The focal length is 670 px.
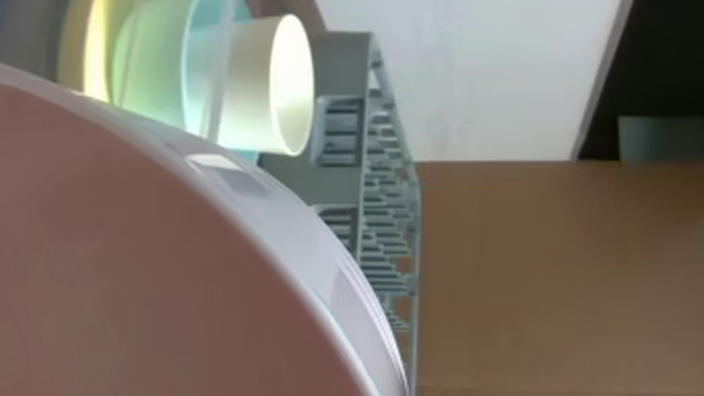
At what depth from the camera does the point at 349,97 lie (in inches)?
22.29

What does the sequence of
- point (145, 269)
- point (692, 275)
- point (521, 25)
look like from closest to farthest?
1. point (145, 269)
2. point (521, 25)
3. point (692, 275)

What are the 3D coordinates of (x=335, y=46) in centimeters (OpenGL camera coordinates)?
(-1.3, 13.0, -57.9)

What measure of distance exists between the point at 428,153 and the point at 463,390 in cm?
44.0

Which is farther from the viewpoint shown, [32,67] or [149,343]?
[32,67]

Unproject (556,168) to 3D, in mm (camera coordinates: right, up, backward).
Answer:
(399, 58, -1281)

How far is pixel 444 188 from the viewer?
1.308 meters

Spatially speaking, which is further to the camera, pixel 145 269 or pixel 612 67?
pixel 612 67

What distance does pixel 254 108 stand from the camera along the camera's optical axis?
1.120ft

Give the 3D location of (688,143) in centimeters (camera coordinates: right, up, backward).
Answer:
(62.4, 10.1, -119.6)

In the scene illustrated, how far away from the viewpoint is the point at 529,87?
3.269ft

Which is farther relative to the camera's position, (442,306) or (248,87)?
(442,306)

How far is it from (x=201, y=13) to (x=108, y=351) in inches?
10.08

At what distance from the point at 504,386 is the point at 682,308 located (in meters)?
0.349

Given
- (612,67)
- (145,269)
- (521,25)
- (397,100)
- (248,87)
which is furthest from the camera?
(397,100)

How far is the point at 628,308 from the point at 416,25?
0.677 metres

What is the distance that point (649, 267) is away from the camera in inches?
46.86

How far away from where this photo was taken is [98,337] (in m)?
0.136

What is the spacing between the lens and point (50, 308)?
13.5 centimetres

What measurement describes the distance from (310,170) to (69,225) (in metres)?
0.433

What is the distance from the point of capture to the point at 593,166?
1.268 metres

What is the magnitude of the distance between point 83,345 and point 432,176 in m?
1.204

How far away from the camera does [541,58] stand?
91.1 centimetres
